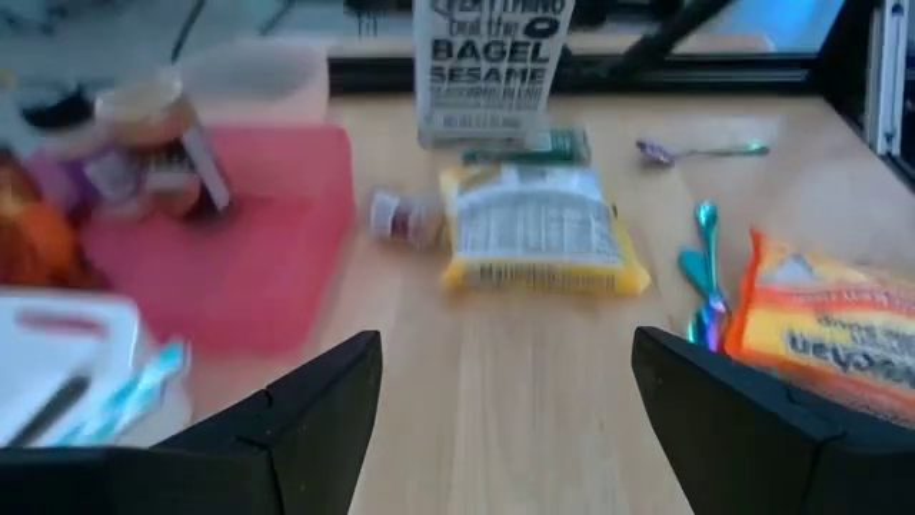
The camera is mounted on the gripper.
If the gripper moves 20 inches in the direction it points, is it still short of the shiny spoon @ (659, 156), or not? No.
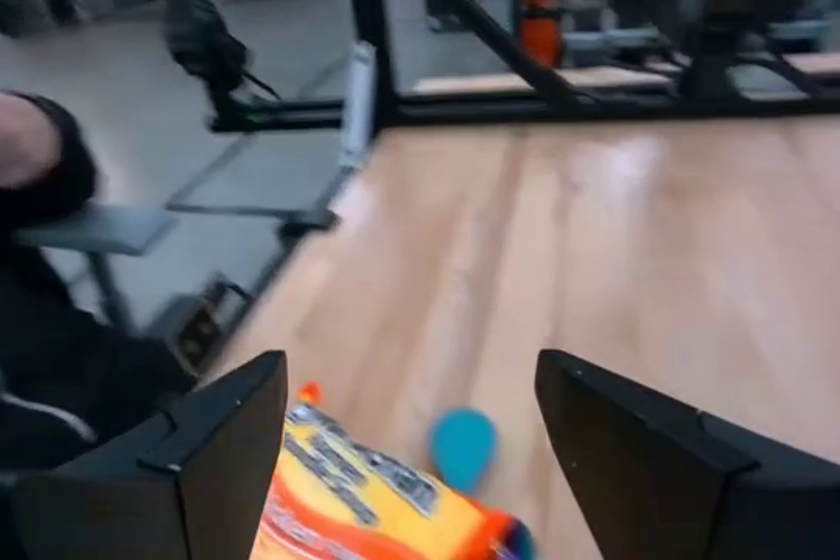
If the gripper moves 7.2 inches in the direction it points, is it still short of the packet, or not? No.
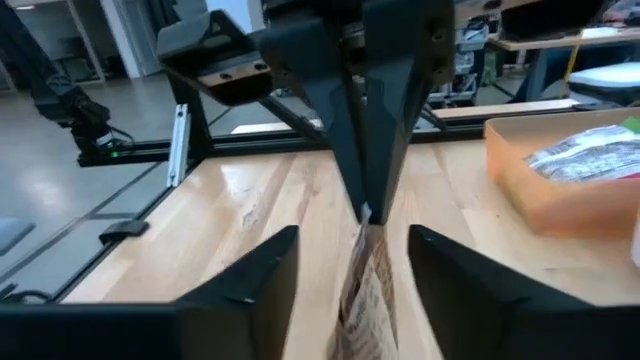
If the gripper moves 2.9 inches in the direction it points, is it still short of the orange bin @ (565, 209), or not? Yes.
